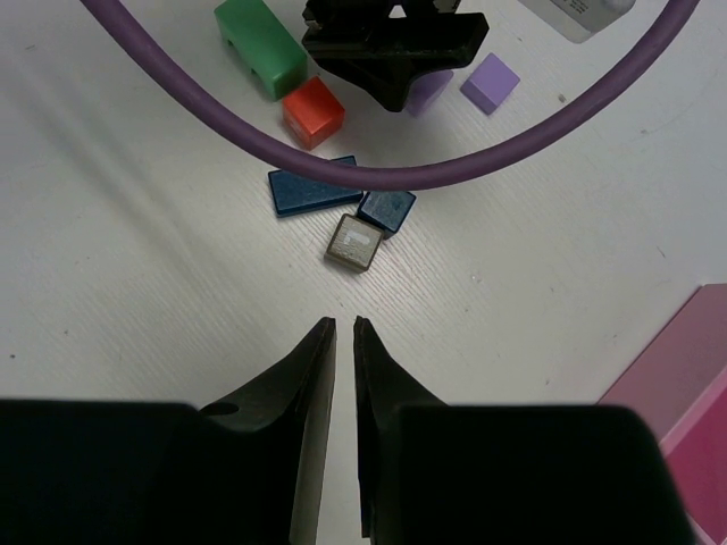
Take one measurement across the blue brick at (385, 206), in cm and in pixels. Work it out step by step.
True span ≈ 2.9 cm
Edges: (366, 195), (405, 219)
Span in the image = sqrt((405 - 366)^2 + (219 - 195)^2) = 46 px
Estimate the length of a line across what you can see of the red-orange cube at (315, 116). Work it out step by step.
True span ≈ 3.6 cm
Edges: (295, 90), (330, 135)
Span in the image = sqrt((330 - 295)^2 + (135 - 90)^2) = 57 px
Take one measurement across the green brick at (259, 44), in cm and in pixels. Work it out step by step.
True span ≈ 3.4 cm
Edges: (242, 59), (282, 26)
Span in the image = sqrt((282 - 242)^2 + (59 - 26)^2) = 52 px
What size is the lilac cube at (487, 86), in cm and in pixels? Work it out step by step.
True span ≈ 3.4 cm
Edges: (474, 102), (506, 66)
Span in the image = sqrt((506 - 474)^2 + (102 - 66)^2) = 48 px
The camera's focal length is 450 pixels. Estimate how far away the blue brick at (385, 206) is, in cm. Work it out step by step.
Depth = focal length * true span / span in the image = 450 * 2.9 / 46 = 28.4 cm
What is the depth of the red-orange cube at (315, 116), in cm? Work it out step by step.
Depth = focal length * true span / span in the image = 450 * 3.6 / 57 = 28.4 cm
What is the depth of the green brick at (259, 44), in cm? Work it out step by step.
Depth = focal length * true span / span in the image = 450 * 3.4 / 52 = 29.4 cm
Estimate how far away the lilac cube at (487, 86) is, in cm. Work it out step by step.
Depth = focal length * true span / span in the image = 450 * 3.4 / 48 = 31.9 cm
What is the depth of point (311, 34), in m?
0.238
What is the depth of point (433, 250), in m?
0.322
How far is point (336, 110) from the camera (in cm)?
28.7
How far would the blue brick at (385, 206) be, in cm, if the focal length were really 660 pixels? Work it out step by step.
Depth = focal length * true span / span in the image = 660 * 2.9 / 46 = 41.6 cm
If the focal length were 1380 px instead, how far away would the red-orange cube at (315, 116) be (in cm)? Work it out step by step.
Depth = focal length * true span / span in the image = 1380 * 3.6 / 57 = 87.2 cm
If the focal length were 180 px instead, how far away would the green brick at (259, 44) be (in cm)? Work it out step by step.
Depth = focal length * true span / span in the image = 180 * 3.4 / 52 = 11.8 cm
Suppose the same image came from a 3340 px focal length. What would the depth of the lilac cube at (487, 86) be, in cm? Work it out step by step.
Depth = focal length * true span / span in the image = 3340 * 3.4 / 48 = 236.6 cm
